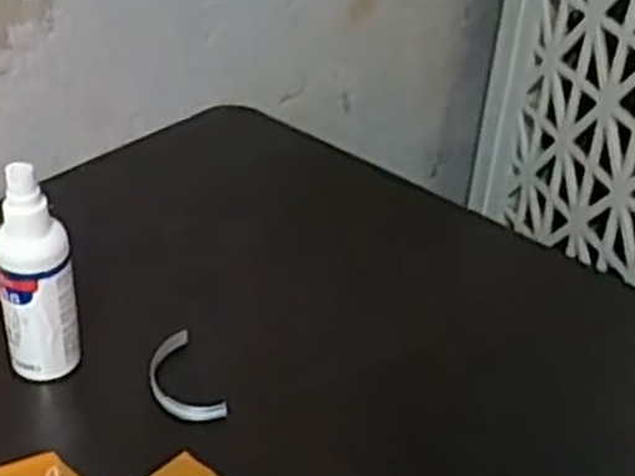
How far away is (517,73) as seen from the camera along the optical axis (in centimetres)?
96.5

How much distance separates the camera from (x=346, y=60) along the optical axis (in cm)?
94.1

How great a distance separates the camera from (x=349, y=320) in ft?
2.602

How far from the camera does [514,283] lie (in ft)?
2.328

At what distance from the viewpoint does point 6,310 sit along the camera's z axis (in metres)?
0.498

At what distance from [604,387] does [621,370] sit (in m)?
0.022

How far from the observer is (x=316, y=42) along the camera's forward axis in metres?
0.897

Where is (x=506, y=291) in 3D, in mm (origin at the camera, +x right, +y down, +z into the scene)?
(139, 40, 715)

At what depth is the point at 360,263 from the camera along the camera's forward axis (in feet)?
2.565

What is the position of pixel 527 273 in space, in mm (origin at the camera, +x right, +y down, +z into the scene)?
(152, 26, 700)

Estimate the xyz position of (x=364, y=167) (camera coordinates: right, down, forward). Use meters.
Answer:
(0.036, -0.056, 0.755)

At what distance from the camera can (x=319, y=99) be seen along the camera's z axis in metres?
0.933

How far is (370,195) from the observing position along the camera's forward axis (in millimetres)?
762

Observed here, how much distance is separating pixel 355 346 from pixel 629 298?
235mm

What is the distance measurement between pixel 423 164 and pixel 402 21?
7.78 inches
